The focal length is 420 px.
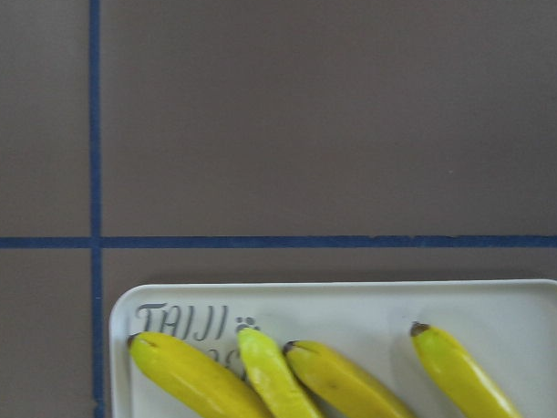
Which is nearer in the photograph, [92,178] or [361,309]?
[361,309]

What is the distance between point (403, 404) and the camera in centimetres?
33.3

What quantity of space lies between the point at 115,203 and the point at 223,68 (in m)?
0.150

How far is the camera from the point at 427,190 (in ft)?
1.148

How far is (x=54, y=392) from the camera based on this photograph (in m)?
0.362

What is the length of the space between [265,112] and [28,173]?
0.711ft

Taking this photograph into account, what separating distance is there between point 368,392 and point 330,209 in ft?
0.474

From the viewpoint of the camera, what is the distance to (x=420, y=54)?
1.171 ft

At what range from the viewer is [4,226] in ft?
1.227

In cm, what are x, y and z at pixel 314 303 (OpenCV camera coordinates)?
(3.0, 7.8, 35.1)

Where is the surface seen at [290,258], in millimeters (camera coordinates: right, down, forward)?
(10, 42, 355)

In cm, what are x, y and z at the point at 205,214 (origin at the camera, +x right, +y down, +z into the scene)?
(-6.2, 0.5, 36.2)

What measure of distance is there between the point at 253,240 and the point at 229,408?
5.17 inches

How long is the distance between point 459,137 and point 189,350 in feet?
0.918

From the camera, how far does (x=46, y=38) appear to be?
0.382 metres

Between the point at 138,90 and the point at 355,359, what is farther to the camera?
the point at 138,90

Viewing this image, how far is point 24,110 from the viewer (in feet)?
1.245

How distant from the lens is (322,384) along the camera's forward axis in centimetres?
31.8

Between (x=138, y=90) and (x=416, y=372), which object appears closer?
(x=416, y=372)

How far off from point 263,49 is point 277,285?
0.201 meters

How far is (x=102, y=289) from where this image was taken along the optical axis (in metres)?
0.364
